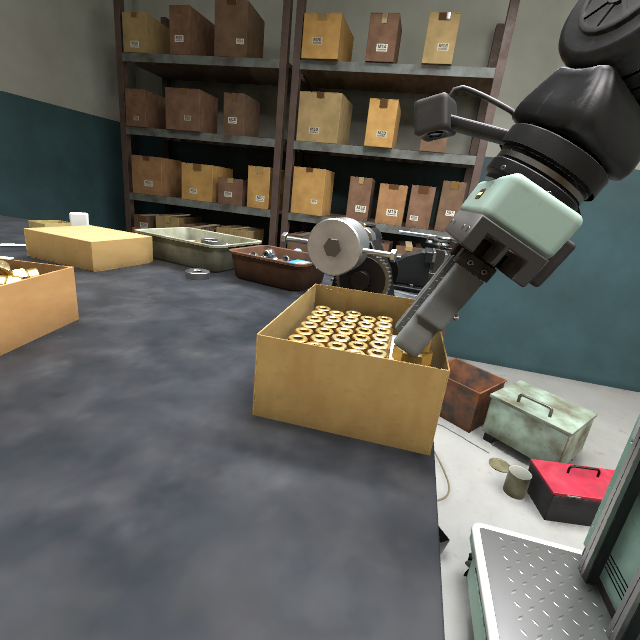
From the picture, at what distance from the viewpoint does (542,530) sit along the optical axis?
1192 mm

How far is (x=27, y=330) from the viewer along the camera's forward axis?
0.367 metres

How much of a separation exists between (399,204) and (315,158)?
2.399ft

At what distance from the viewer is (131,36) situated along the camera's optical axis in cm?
195.7

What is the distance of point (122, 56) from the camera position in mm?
2004

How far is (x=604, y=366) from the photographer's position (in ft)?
7.423

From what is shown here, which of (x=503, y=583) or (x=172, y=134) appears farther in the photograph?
(x=172, y=134)

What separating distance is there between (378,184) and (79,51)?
1775 mm

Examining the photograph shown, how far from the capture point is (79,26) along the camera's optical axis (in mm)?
2022

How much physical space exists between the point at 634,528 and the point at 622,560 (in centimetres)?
7.7

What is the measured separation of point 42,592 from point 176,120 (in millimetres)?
2280

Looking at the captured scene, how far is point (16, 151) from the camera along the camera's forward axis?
182.2cm

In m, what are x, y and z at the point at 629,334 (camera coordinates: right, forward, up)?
(1.772, 2.181, -0.083)

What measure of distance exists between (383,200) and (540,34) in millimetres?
1134

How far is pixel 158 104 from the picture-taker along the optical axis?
213.3cm

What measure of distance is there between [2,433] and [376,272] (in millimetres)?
436

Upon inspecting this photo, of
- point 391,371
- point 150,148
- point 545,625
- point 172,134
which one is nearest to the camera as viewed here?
point 391,371

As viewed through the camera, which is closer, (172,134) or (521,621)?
(521,621)

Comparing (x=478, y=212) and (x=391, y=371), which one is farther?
(x=391, y=371)

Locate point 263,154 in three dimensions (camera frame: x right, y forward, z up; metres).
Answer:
(-0.355, 2.392, 1.039)

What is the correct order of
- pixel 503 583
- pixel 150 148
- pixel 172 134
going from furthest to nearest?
pixel 150 148 → pixel 172 134 → pixel 503 583

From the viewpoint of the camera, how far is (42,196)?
1.987 m

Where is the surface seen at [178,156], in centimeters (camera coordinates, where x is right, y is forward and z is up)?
(-94.1, 253.1, 108.7)
